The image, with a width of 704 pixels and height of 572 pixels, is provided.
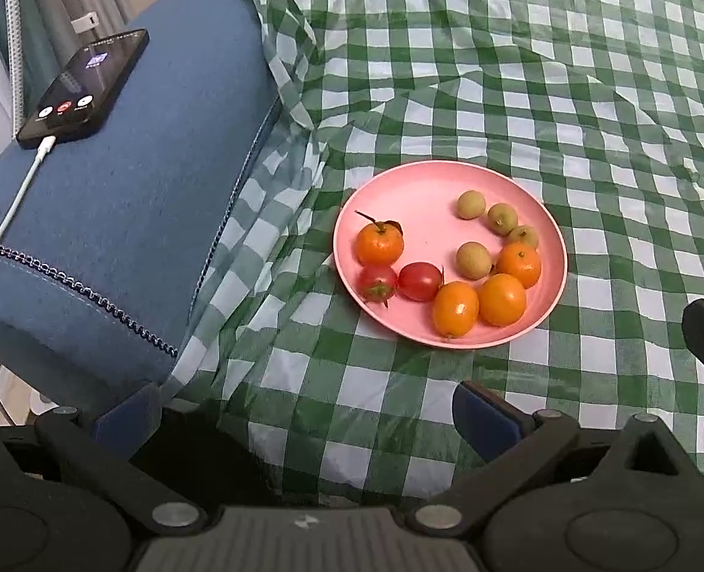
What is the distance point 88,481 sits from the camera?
0.062 metres

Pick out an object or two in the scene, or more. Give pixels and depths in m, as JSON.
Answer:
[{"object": "stem", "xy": [378, 224], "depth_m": 0.360}, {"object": "pink plate", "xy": [418, 187], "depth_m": 0.416}, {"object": "green checked cloth", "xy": [593, 84], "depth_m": 0.485}, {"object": "phone", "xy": [84, 84], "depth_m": 0.286}, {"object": "blue cushion", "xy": [111, 235], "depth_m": 0.244}]

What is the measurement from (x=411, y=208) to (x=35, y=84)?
728 mm

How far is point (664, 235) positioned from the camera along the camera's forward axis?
37.9 cm

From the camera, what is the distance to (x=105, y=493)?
0.195ft

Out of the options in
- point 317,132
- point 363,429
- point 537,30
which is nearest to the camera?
point 363,429

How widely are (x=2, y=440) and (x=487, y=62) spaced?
636mm

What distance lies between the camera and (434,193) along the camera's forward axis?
41.4cm

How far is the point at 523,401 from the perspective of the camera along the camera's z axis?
0.305 m

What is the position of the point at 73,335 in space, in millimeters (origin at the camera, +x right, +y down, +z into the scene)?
(-152, 28, 211)

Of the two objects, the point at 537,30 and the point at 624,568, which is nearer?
the point at 624,568

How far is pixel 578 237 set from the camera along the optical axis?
1.265 feet

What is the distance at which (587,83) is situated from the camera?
1.606 feet

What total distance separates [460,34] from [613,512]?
62.6cm

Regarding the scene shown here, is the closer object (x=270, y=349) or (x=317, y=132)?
(x=270, y=349)

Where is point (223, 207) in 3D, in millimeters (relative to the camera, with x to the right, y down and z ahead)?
(-110, -68, 371)

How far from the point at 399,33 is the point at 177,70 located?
0.357 metres

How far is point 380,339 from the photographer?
0.337 meters
